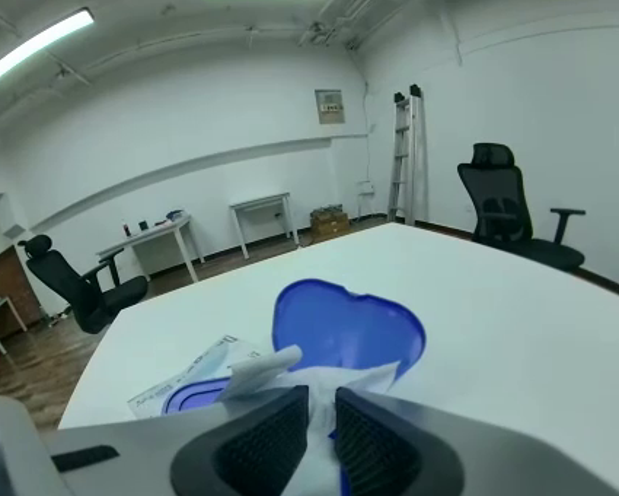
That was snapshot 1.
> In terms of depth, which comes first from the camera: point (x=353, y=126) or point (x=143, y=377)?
point (x=143, y=377)
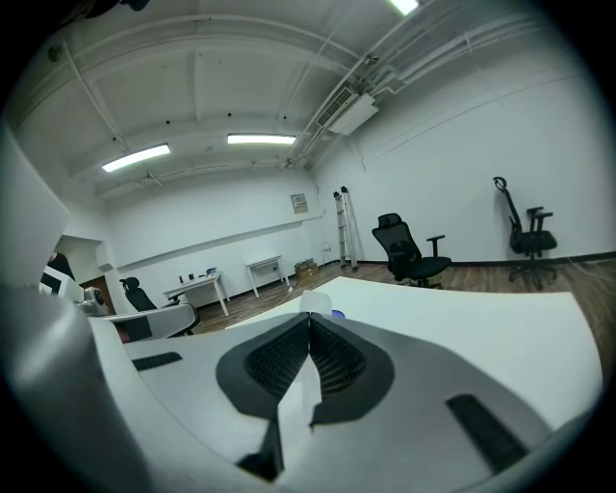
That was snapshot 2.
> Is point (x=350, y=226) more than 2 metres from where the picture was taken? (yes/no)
Yes
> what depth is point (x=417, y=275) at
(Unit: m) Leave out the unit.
1.13
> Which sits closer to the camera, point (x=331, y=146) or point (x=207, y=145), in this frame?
point (x=207, y=145)
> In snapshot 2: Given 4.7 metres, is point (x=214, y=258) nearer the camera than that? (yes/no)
Yes
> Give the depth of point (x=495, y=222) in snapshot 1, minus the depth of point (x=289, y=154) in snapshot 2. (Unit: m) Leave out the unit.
-1.84
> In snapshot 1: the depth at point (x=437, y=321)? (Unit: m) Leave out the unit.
0.17
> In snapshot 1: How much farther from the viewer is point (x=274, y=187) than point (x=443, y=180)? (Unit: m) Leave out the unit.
0.85
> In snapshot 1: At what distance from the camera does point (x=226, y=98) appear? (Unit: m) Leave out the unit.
2.65
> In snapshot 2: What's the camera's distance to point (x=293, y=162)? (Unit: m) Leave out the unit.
3.37
